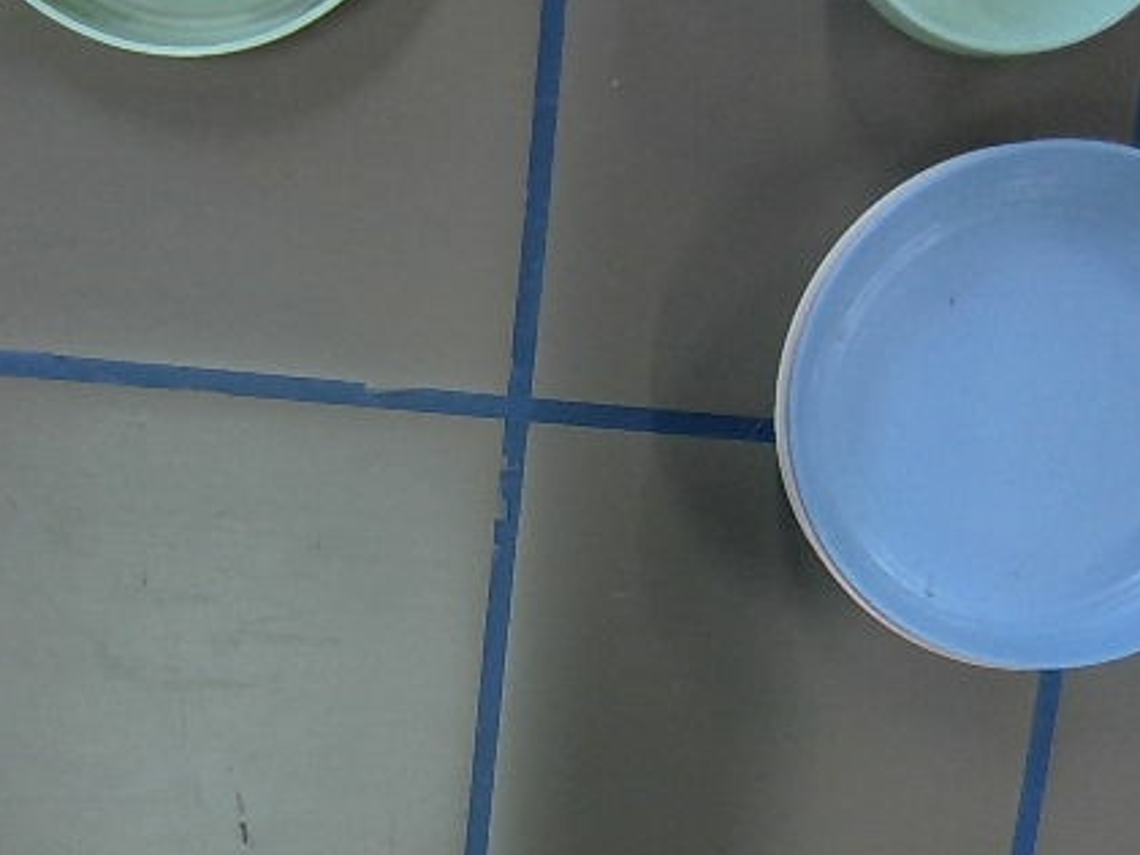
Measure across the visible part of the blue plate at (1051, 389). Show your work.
Actual size ≈ 20.5 cm
Edge pixels: (1047, 142), (1047, 666)
Size in pixels = 666 − 142 = 524 px
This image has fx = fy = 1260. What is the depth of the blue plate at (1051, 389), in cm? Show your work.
Distance from the camera = focal length × actual size / size in pixels = 1260 × 20.5 / 524 = 49.3 cm
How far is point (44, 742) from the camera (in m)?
0.56
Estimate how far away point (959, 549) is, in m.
0.53
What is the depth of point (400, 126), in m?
0.52
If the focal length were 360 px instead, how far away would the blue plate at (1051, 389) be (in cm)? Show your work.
Distance from the camera = focal length × actual size / size in pixels = 360 × 20.5 / 524 = 14.1 cm
